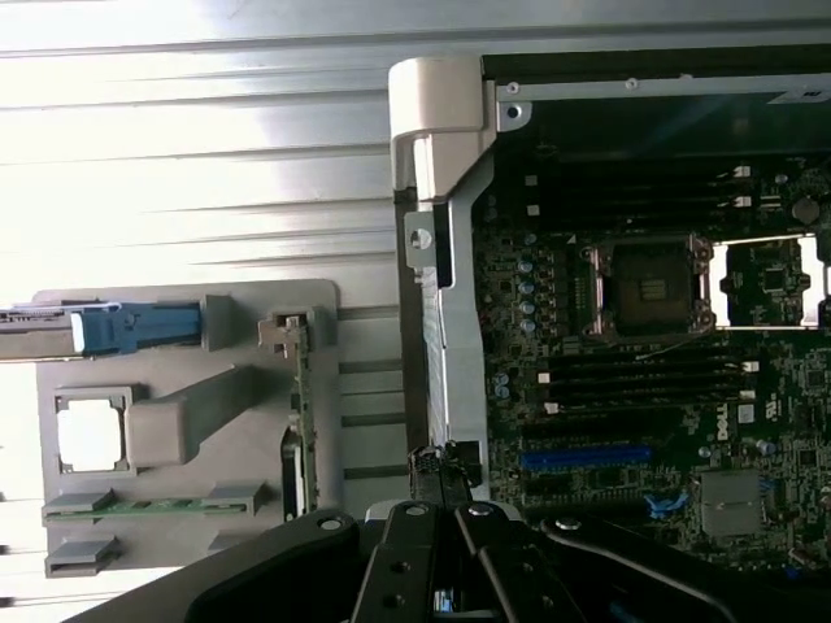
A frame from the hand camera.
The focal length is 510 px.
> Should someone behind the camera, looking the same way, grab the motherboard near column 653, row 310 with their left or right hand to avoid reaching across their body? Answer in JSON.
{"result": "right"}
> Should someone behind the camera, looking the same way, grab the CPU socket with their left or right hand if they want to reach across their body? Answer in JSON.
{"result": "left"}
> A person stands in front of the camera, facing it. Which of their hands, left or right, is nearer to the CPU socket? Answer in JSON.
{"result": "left"}
